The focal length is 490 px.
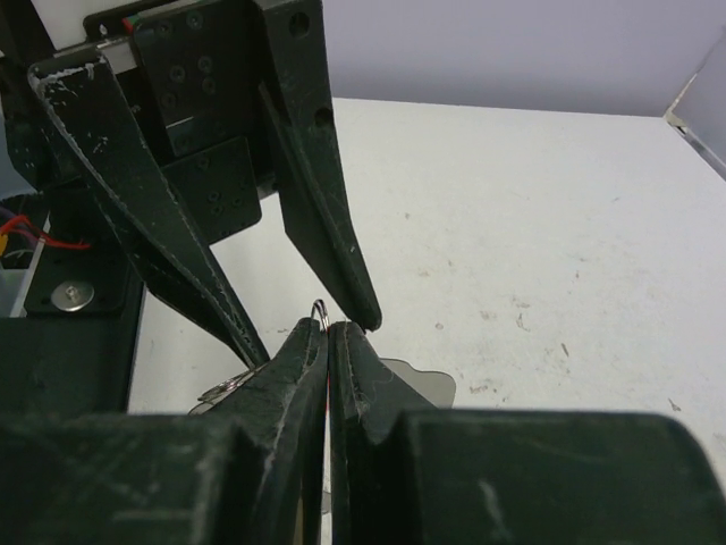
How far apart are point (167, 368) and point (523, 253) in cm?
34.8

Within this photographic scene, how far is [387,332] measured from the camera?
40.5 centimetres

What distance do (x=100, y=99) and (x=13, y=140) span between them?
242 millimetres

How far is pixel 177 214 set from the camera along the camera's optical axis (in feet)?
0.51

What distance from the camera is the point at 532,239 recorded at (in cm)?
51.6

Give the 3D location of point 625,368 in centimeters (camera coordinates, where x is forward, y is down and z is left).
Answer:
(42.4, 8.1, -22.1)

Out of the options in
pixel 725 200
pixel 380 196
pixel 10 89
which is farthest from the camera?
pixel 725 200

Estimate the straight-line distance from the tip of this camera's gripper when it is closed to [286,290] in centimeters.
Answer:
27.2

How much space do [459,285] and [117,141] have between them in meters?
0.35

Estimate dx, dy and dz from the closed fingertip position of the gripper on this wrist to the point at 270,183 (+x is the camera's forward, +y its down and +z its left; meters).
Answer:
(0.062, -0.056, 0.029)

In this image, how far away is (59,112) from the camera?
132mm

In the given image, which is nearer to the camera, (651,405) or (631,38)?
(651,405)

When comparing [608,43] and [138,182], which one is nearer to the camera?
[138,182]

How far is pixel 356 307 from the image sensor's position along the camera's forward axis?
0.603 ft

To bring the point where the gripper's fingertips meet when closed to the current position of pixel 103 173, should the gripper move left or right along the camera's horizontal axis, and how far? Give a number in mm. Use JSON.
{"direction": "left", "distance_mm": 67}

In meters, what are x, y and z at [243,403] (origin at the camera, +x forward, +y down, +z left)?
(0.083, 0.022, 0.020)

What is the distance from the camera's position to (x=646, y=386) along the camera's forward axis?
0.41m

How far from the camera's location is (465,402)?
380 millimetres

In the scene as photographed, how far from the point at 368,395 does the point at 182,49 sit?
128 millimetres

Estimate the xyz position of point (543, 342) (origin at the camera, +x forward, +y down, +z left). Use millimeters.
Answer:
(427, 59, -153)

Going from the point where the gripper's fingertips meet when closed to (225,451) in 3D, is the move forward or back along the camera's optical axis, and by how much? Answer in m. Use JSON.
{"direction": "back", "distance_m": 0.110}

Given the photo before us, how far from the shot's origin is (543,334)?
1.422ft

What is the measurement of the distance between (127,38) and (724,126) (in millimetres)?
822

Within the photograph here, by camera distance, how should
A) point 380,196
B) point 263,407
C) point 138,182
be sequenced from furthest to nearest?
point 380,196, point 138,182, point 263,407

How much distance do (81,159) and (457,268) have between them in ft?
1.22

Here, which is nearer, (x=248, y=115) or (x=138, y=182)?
(x=138, y=182)

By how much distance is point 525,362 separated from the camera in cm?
40.9
